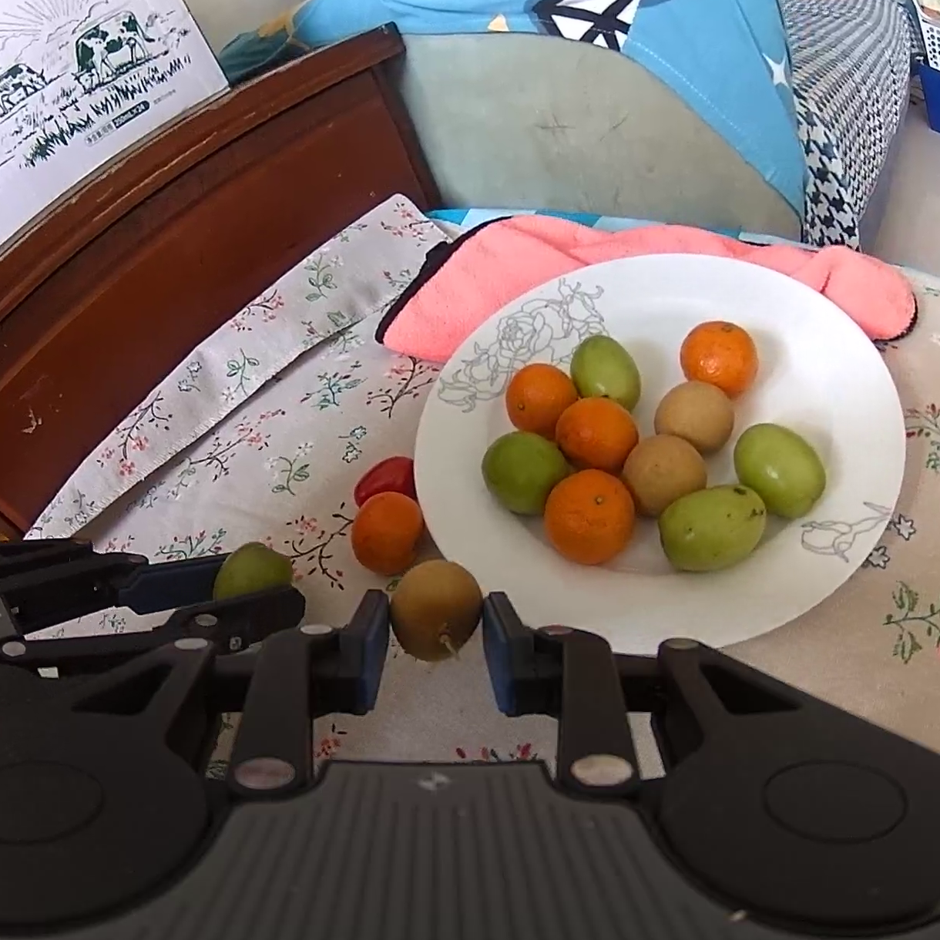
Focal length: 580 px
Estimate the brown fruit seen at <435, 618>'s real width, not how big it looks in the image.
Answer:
Roughly 0.022 metres.
